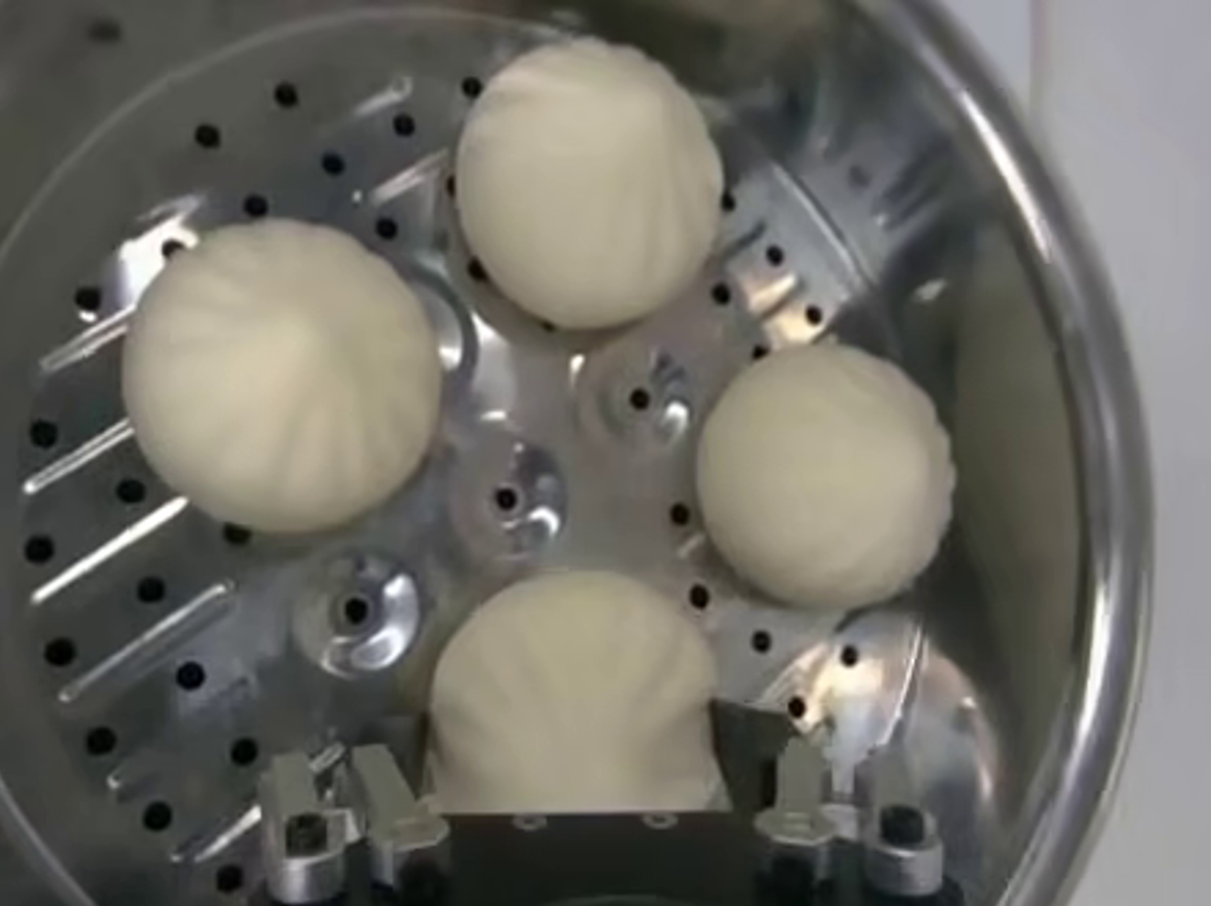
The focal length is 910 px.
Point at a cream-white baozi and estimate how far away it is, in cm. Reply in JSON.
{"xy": [284, 350], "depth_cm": 18.9}
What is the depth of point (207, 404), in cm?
19.0
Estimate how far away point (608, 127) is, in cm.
22.0
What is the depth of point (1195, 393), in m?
0.419
